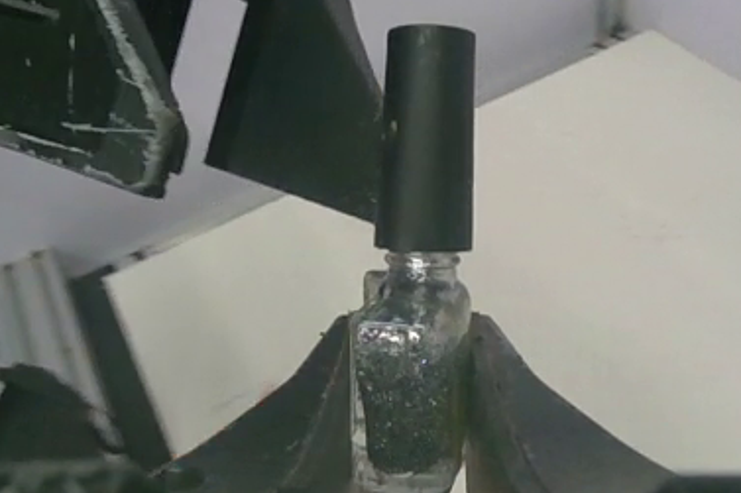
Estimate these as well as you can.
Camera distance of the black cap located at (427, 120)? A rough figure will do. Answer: 12 centimetres
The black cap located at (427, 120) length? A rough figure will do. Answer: 4 centimetres
